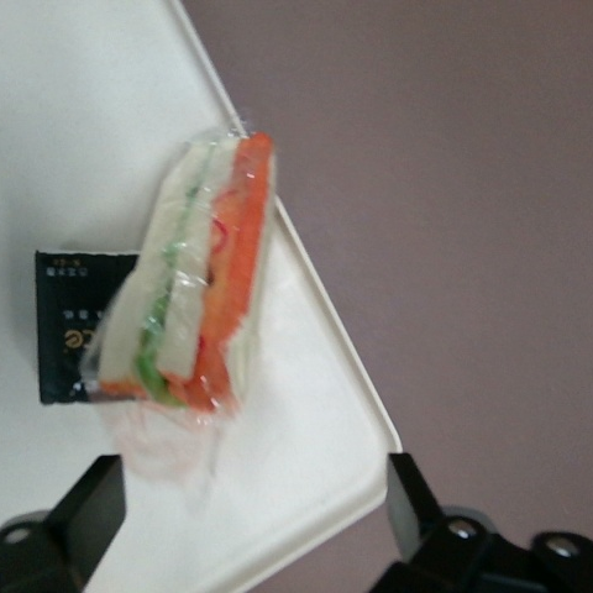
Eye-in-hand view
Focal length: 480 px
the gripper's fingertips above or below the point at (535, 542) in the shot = above
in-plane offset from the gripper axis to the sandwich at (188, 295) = 0.03 m left and 0.05 m up
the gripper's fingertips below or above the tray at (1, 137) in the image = below
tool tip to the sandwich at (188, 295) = 0.06 m
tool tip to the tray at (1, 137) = 0.20 m
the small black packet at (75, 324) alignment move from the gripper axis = 0.09 m left and 0.03 m up
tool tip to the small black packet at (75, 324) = 0.12 m
